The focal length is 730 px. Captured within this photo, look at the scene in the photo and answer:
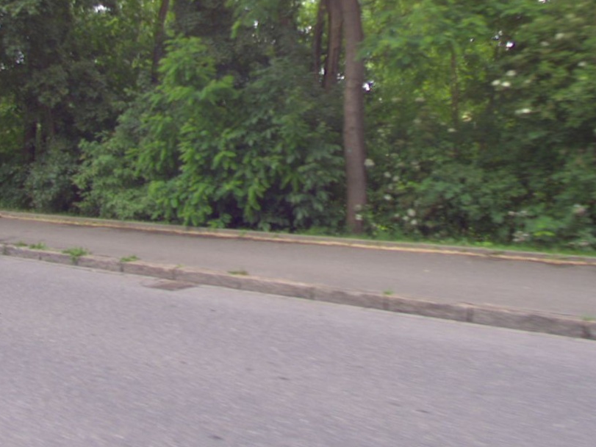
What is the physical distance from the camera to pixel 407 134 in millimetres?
13011

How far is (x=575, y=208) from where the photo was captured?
1006 centimetres

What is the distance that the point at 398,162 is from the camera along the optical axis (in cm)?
1211

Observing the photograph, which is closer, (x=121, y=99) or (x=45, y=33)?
(x=45, y=33)

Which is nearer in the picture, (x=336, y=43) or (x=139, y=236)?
(x=139, y=236)

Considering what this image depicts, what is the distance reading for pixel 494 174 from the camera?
10.8m

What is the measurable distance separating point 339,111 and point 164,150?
3.10 m

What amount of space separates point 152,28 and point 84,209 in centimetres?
769

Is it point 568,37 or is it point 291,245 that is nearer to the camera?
point 568,37

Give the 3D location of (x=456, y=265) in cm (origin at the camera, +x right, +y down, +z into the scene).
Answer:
(175, 44, 875)

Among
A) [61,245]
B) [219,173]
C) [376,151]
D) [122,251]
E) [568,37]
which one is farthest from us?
[219,173]

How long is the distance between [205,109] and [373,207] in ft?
10.7

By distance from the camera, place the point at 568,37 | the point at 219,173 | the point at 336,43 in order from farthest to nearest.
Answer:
the point at 336,43 > the point at 219,173 > the point at 568,37

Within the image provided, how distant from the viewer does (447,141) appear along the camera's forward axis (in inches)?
449

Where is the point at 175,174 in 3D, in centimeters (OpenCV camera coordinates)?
(-230, -87, 1353)

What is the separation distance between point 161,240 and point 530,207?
17.5ft

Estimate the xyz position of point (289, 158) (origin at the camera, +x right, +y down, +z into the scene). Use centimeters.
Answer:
(-15, -97, 1139)

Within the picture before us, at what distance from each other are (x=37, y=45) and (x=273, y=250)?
671cm

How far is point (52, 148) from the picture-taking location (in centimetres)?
1570

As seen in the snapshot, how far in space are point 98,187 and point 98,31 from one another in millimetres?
3962

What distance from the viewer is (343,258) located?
30.8 ft

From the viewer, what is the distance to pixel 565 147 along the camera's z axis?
1019 centimetres

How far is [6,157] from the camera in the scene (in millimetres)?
17143
